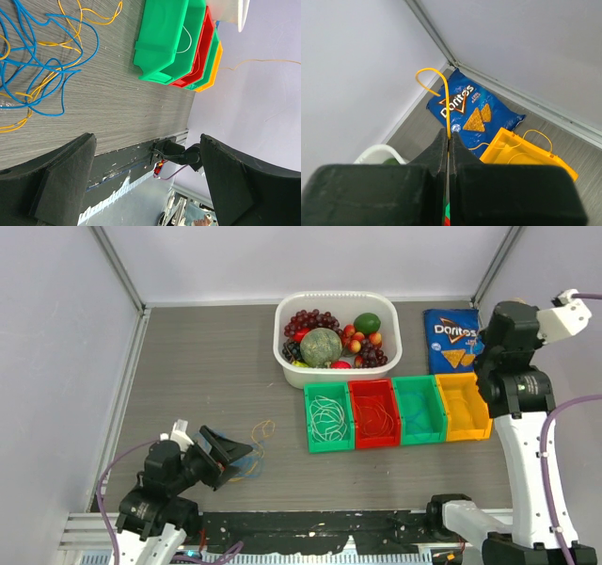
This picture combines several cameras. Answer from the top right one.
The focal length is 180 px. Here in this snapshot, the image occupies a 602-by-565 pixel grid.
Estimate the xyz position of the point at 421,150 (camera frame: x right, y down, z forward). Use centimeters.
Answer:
(-10.1, 12.4, 60.7)

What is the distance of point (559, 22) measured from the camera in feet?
0.89

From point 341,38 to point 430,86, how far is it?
0.33 m

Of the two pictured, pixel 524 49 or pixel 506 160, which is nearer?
pixel 524 49

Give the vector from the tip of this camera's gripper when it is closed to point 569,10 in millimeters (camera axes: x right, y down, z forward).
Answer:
(160, -155, 95)

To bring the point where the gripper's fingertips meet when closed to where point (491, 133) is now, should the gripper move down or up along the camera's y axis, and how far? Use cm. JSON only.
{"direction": "down", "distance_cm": 3.8}

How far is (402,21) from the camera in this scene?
0.54 m

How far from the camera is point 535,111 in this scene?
1.647 ft

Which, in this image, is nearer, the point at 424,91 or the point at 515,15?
the point at 515,15

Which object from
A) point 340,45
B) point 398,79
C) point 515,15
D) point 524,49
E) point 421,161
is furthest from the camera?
point 398,79

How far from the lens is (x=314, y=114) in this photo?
19.98 inches

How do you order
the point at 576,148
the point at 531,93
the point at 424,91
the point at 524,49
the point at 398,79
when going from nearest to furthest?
the point at 524,49 < the point at 576,148 < the point at 531,93 < the point at 398,79 < the point at 424,91

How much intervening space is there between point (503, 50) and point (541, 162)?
282 mm

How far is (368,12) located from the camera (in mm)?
475

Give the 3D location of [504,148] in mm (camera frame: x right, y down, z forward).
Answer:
(138, 96, 486)

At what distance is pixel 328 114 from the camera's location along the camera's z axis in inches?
20.98

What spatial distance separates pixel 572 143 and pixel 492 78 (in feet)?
1.06

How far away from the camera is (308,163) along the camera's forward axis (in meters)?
0.56

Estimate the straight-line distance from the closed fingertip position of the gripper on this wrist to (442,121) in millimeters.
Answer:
434

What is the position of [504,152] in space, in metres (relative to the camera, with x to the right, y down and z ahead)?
(0.138, 0.104, 0.483)

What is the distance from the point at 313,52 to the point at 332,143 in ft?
0.94

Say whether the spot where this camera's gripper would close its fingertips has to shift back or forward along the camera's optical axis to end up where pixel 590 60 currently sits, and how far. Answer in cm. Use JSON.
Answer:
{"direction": "forward", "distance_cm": 14.1}

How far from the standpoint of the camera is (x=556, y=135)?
0.45m

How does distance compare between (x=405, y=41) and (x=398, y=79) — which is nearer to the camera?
(x=405, y=41)

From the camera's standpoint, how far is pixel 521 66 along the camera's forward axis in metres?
0.45

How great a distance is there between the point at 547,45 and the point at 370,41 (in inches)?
17.64

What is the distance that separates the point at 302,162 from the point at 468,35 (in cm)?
61.2
